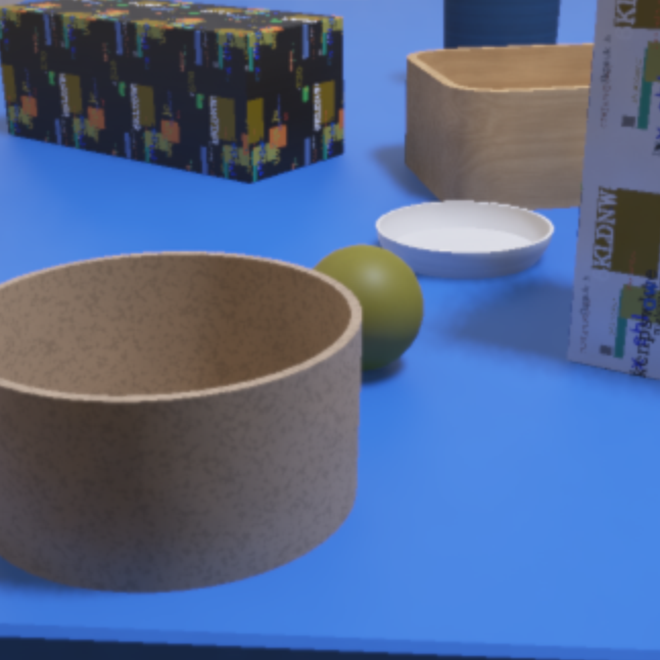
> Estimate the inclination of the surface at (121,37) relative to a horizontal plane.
Roughly 90 degrees.
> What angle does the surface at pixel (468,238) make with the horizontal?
Roughly 1 degree.
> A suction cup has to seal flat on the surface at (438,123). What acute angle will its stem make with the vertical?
Roughly 90 degrees.
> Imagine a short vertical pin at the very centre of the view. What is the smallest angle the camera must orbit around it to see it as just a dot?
Roughly 69 degrees.
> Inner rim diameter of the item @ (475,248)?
Roughly 6.9 cm.
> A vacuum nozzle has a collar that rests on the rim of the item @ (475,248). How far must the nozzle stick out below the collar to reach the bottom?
Roughly 1.0 cm.
